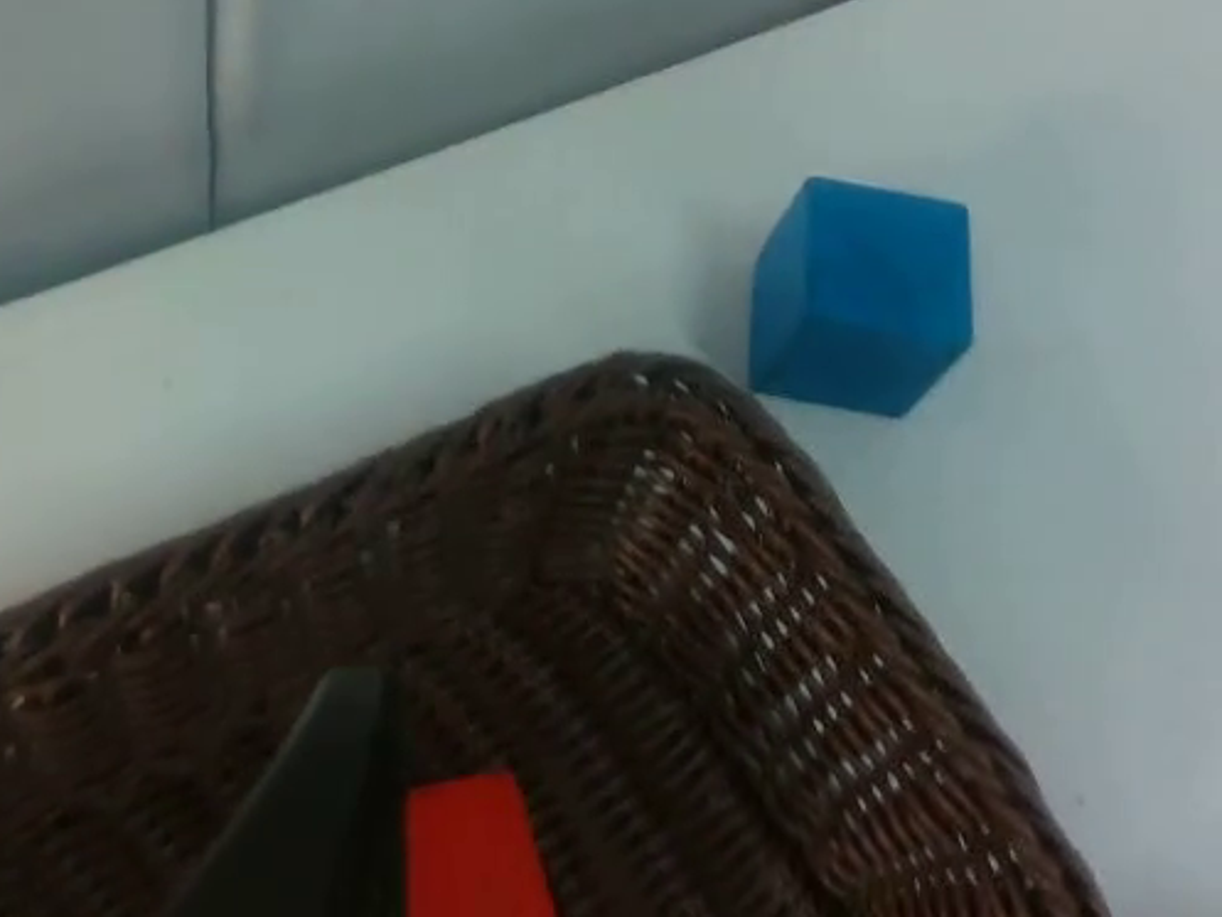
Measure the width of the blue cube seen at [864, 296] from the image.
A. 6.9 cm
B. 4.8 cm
A. 6.9 cm
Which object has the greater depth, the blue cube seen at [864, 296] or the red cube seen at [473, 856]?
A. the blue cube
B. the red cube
A. the blue cube
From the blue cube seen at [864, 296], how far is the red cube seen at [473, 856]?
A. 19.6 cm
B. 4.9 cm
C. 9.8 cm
A. 19.6 cm
